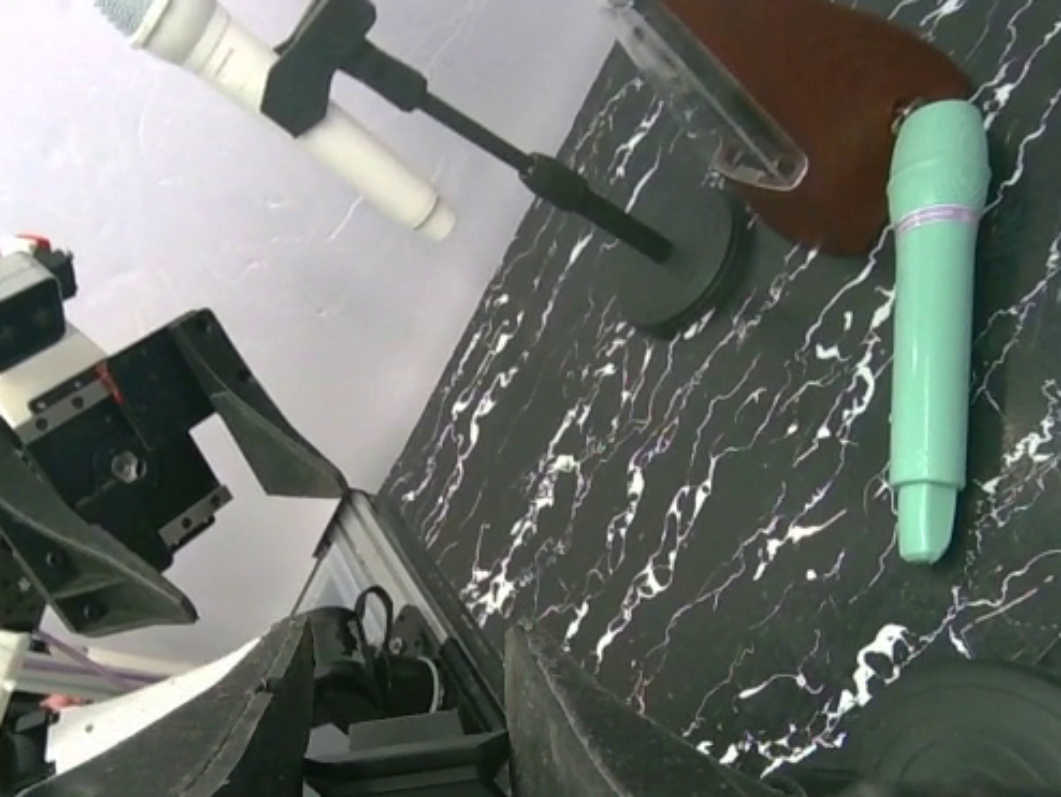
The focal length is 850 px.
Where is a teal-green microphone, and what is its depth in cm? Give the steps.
Location: (941, 175)
Opposite edges: (909, 559), (945, 101)
Apparent span = √((945 − 909)² + (559 − 101)²) = 459 px
True span ≈ 23.4 cm
Depth = focal length × true span / apparent span = 850 × 23.4 / 459 = 43.3 cm
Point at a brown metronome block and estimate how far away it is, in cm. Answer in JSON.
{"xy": [832, 71], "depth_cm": 42.8}
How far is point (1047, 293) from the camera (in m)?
0.40
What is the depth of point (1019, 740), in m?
0.36
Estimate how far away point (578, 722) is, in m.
0.09
